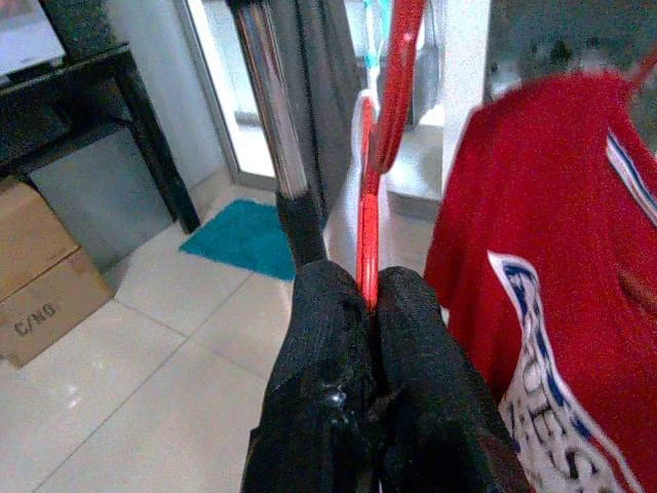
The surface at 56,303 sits 1.196m from the camera.
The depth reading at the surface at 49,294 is 1.176m.
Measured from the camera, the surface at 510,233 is 0.273m away.
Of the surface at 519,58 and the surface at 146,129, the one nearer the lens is the surface at 519,58.
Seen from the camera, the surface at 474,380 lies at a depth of 0.064m.
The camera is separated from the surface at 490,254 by 0.303m.
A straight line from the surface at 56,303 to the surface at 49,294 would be 0.036m long.
